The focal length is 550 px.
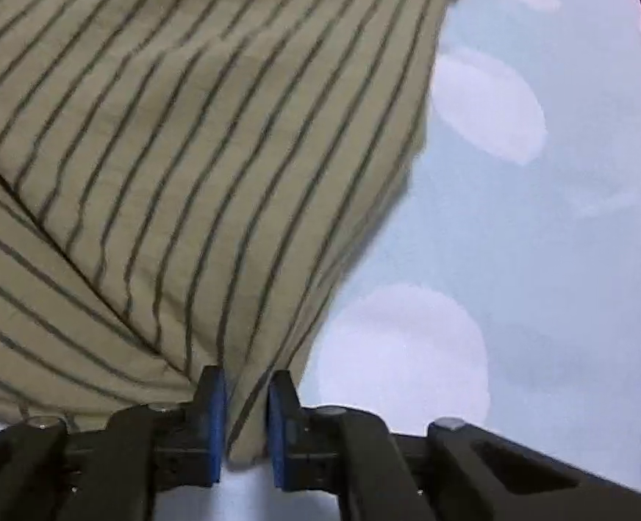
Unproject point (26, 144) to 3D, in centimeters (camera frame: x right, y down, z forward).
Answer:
(-10.0, -4.0, 16.7)

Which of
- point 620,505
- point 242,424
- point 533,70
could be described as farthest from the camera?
point 533,70

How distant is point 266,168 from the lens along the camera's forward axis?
19.5cm

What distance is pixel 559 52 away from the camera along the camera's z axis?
327mm

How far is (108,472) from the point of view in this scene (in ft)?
0.239

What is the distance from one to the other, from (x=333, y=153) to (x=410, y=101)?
0.050 metres

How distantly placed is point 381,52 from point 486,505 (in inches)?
8.14

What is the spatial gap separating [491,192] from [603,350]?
100 millimetres

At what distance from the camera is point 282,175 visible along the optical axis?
0.196 m

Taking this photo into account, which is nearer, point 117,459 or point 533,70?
point 117,459

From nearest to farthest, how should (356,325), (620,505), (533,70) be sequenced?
(620,505)
(356,325)
(533,70)

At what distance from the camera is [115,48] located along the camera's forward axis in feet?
0.613

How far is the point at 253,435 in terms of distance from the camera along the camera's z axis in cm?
16.9

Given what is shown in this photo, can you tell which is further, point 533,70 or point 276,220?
point 533,70

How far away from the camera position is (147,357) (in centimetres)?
17.3

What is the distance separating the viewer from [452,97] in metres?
0.268

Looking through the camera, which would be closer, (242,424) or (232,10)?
(242,424)

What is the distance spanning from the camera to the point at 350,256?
21.3 centimetres

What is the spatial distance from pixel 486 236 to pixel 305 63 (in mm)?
111

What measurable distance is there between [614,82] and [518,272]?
0.206 metres

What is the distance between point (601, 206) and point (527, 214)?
6.7 centimetres

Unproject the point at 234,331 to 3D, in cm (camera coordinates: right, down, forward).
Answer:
(-2.8, 2.3, 17.7)

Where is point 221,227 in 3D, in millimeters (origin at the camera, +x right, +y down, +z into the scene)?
(-33, -11, 183)
